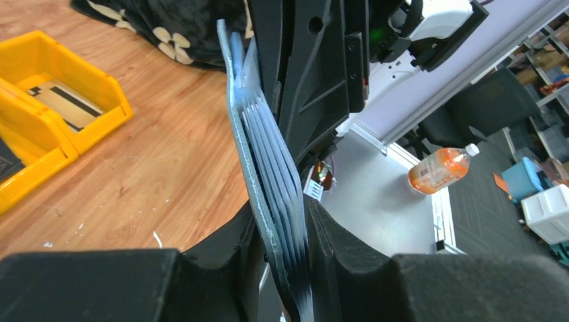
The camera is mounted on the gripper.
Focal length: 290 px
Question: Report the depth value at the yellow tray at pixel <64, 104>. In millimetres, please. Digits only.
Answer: 486

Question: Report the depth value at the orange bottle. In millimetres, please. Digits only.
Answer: 812

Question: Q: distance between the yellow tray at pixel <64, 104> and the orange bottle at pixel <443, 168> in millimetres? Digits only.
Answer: 887

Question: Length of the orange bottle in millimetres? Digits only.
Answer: 207

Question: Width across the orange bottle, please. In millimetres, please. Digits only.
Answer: 101

